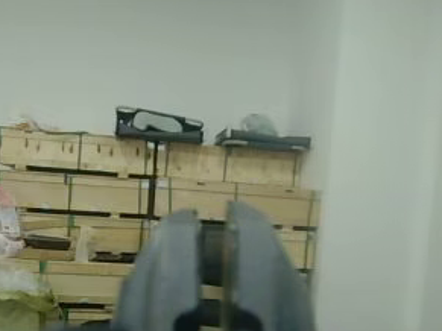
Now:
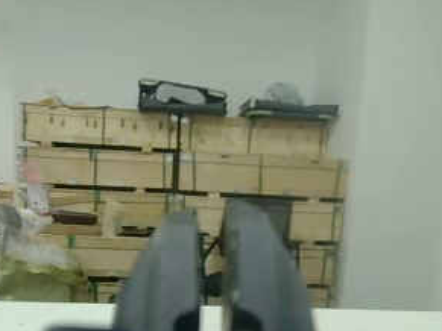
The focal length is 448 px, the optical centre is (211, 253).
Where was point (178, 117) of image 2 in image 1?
[155, 144]
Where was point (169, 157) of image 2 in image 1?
[145, 183]
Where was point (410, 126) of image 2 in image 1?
[379, 159]
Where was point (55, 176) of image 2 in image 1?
[28, 200]
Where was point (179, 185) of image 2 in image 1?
[155, 211]
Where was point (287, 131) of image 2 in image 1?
[262, 161]
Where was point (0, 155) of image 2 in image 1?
out of view
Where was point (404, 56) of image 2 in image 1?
[373, 93]
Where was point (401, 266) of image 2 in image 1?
[372, 294]
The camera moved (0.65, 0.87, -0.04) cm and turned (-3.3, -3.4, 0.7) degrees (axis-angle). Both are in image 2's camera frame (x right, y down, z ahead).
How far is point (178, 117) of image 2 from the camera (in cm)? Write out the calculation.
Same point in image 1: (155, 144)
Lens distortion: small
With the camera's turn undone = (155, 144) rotated by (3.3, 3.4, -0.7) degrees = (180, 118)
Disparity in x = 180 − 178 = 2 px, too small to triangulate
Depth ≈ 257.2 cm
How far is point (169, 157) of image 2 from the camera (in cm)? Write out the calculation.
Same point in image 1: (145, 183)
Lens distortion: small
With the camera's turn undone = (145, 183) rotated by (3.3, 3.4, -0.7) degrees = (170, 158)
Disparity in x = 170 − 169 = 1 px, too small to triangulate
Depth ≈ 255.1 cm
